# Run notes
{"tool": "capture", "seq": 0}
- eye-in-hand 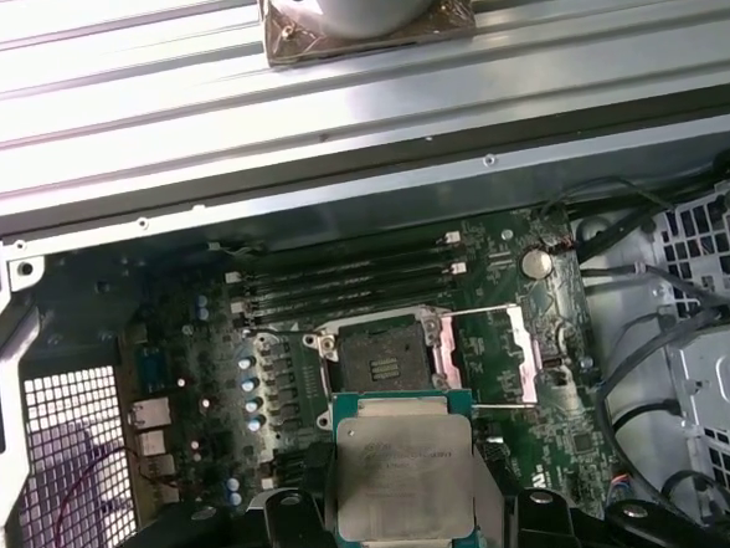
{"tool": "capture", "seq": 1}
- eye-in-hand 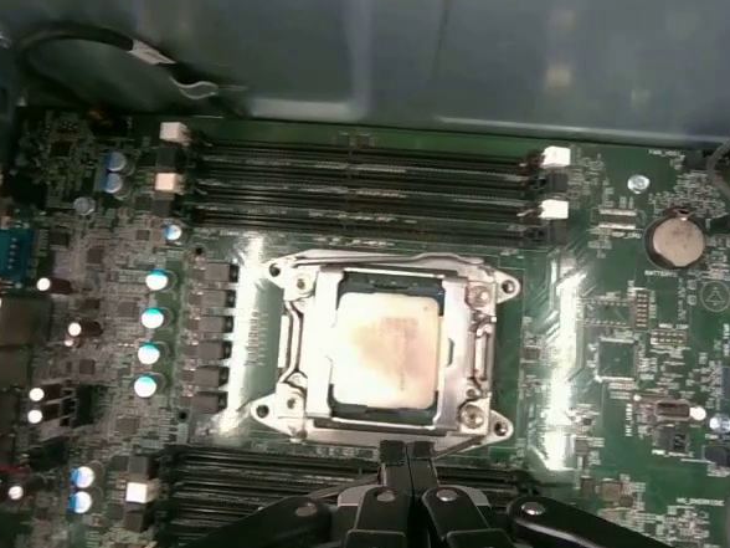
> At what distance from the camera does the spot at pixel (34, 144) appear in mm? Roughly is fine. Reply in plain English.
From where the picture was taken, the spot at pixel (34, 144) is about 205 mm away.
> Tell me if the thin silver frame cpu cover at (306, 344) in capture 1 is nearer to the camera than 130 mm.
No.
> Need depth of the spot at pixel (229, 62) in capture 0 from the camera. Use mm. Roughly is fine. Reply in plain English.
Relative to the camera, the spot at pixel (229, 62) in capture 0 sits at a depth of 379 mm.
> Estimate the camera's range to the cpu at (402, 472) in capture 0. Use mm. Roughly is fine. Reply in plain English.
The range from the camera to the cpu at (402, 472) in capture 0 is 155 mm.
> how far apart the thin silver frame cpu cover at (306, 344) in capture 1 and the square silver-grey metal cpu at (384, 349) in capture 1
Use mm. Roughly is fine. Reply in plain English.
The estimated distance from the square silver-grey metal cpu at (384, 349) in capture 1 to the thin silver frame cpu cover at (306, 344) in capture 1 is 30 mm.
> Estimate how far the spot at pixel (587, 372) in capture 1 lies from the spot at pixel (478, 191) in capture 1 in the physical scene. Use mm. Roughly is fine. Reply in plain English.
Between the spot at pixel (478, 191) in capture 1 and the spot at pixel (587, 372) in capture 1, the distance is 84 mm.
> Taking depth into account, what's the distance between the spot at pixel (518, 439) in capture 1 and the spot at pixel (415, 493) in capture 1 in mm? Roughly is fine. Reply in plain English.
Taking depth into account, the spot at pixel (518, 439) in capture 1 and the spot at pixel (415, 493) in capture 1 are 87 mm apart.
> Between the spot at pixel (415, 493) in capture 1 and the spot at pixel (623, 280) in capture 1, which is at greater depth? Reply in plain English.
Between the spot at pixel (415, 493) in capture 1 and the spot at pixel (623, 280) in capture 1, the more distant from the lens is the spot at pixel (623, 280) in capture 1.
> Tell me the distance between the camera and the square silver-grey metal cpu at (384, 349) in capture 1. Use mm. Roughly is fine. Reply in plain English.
Relative to the camera, the square silver-grey metal cpu at (384, 349) in capture 1 sits at a depth of 189 mm.
